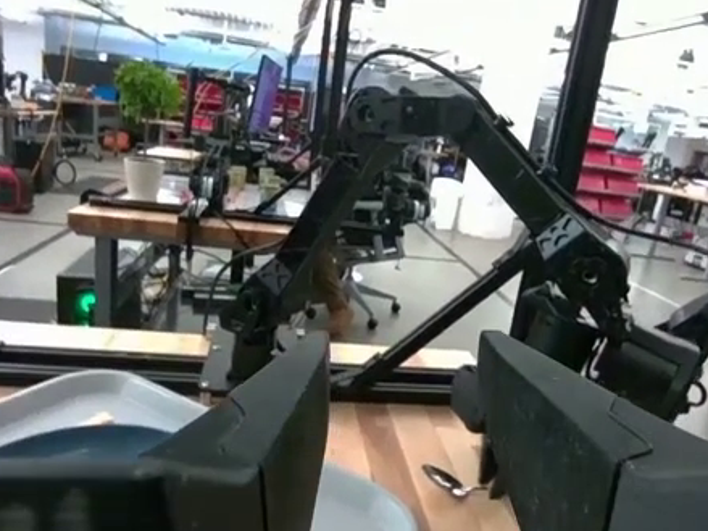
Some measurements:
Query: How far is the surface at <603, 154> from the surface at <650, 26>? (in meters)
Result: 1.27
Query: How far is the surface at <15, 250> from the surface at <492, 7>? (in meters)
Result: 4.67
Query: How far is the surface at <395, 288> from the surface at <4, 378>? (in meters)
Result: 3.27
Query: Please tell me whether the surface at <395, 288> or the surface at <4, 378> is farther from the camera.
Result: surface at <395, 288>
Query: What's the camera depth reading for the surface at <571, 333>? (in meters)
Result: 0.46
